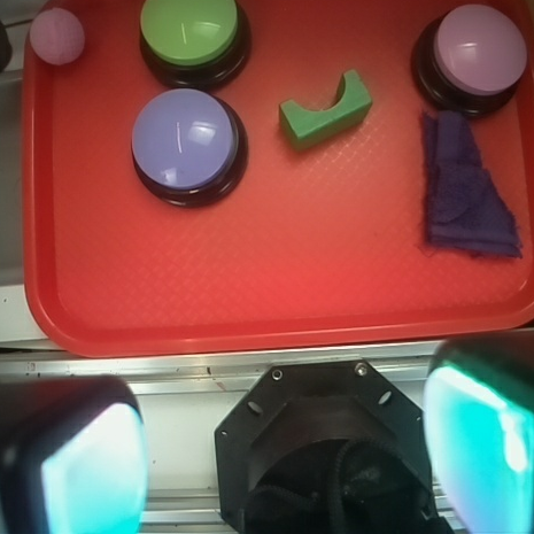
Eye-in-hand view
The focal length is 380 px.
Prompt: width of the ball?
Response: Roughly 0.041 m

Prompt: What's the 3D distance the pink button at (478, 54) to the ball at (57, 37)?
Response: Roughly 0.328 m

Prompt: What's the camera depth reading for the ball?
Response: Roughly 0.272 m

